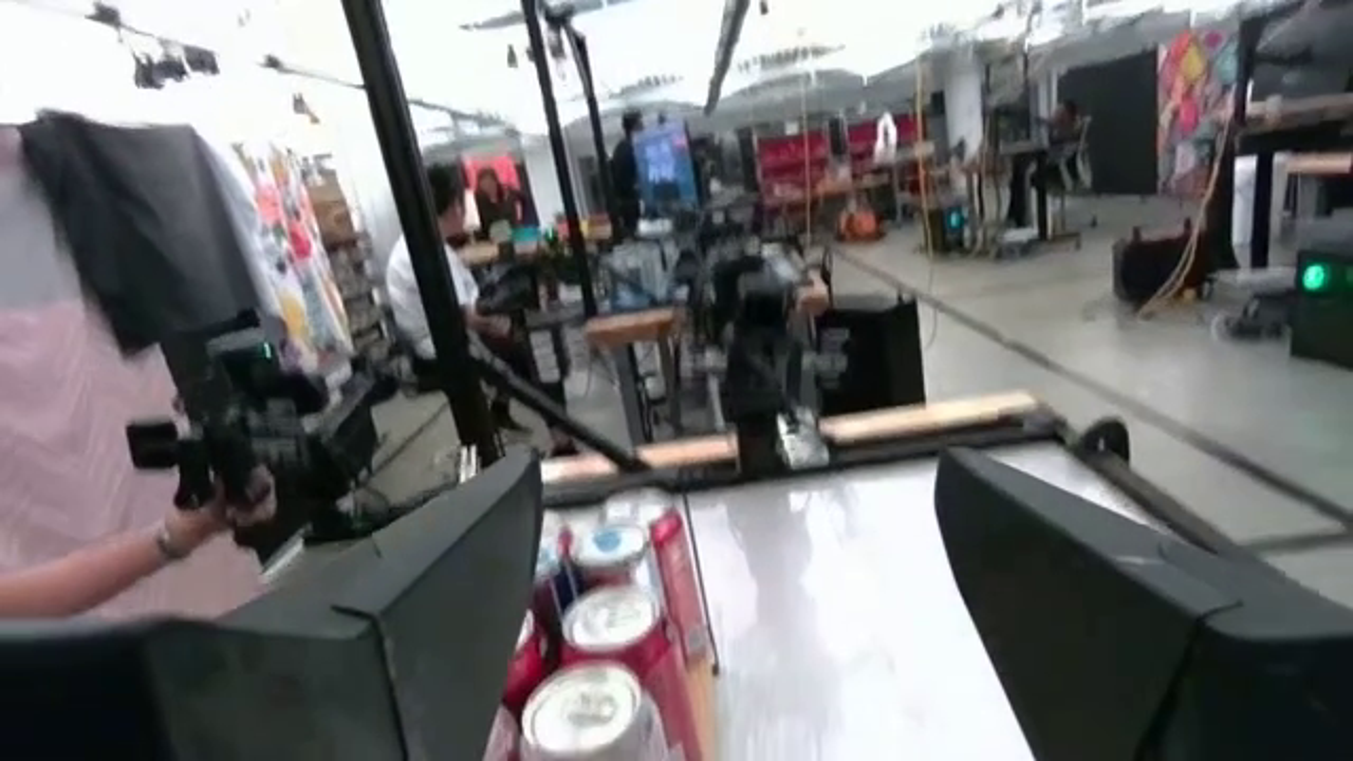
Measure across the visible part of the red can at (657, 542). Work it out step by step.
Physical size ~ 12.0 cm
Endpoints: (629, 492), (707, 630)
Size in pixels = sqrt((707 - 629)**2 + (630 - 492)**2) = 159 px
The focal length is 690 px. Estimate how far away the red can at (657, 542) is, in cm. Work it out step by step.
Depth = focal length * physical size / size in pixels = 690 * 12.0 / 159 = 52.1 cm
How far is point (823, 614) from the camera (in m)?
0.607
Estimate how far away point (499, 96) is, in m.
4.657
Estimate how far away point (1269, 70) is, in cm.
357.4
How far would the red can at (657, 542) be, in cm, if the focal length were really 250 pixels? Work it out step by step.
Depth = focal length * physical size / size in pixels = 250 * 12.0 / 159 = 18.9 cm
